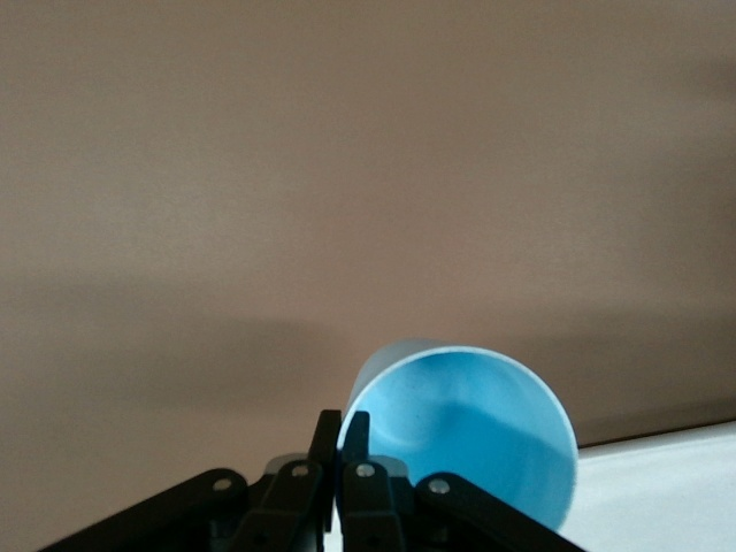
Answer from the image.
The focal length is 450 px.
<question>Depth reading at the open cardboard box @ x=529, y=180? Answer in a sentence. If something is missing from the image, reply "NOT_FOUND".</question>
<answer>NOT_FOUND</answer>
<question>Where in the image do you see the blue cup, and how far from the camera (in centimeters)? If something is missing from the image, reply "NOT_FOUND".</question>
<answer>x=470, y=424, 19.5 centimetres</answer>
